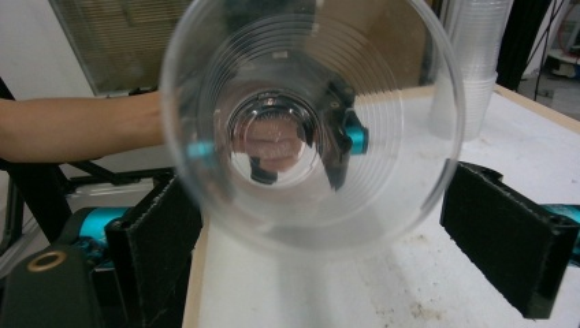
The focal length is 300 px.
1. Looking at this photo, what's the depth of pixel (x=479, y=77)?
0.38 metres
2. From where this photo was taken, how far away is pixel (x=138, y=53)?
2.27 metres
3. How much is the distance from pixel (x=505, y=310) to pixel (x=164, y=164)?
1.67 metres
